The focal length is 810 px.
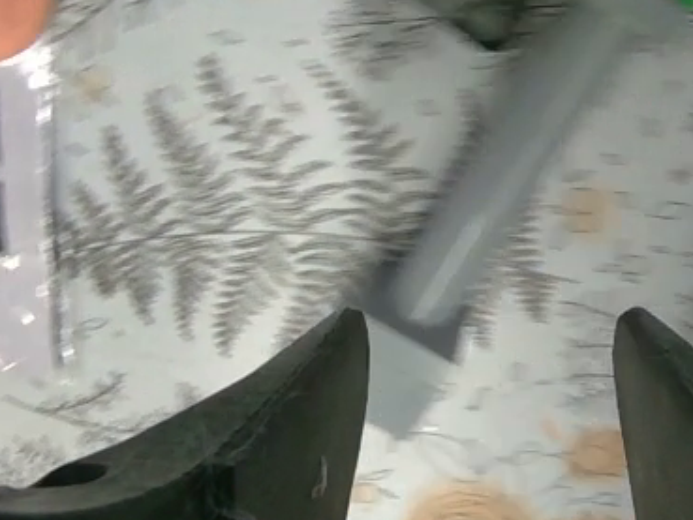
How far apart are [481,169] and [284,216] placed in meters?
0.066

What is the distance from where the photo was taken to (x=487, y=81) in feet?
0.695

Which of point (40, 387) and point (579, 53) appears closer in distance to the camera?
point (579, 53)

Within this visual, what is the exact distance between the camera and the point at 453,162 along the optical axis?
222 mm

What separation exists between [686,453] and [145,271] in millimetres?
198

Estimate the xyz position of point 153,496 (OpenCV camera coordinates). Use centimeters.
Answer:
(-1.5, 1.9, 6.9)

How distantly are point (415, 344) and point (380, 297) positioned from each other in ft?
0.054

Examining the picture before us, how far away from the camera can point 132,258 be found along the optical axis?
0.258 meters

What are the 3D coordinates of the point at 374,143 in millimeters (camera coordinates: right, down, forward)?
(8, -32, 226)

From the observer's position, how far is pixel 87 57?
0.237 meters

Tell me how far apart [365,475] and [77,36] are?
157 millimetres

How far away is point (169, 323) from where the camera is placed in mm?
264

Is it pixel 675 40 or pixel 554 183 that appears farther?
pixel 554 183

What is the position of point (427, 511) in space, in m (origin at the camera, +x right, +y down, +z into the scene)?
(0.027, 0.083, 0.270)

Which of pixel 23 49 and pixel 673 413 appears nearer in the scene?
pixel 673 413

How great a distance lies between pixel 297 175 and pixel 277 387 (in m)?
0.135

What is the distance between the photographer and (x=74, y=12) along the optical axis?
0.232m

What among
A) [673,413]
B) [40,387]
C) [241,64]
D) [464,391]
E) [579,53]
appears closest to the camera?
[673,413]

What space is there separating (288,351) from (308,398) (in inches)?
0.60

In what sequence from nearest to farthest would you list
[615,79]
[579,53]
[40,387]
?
[579,53] → [615,79] → [40,387]

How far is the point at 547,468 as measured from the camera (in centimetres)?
25.3

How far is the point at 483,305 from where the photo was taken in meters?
0.237

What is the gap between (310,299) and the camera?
25.0cm
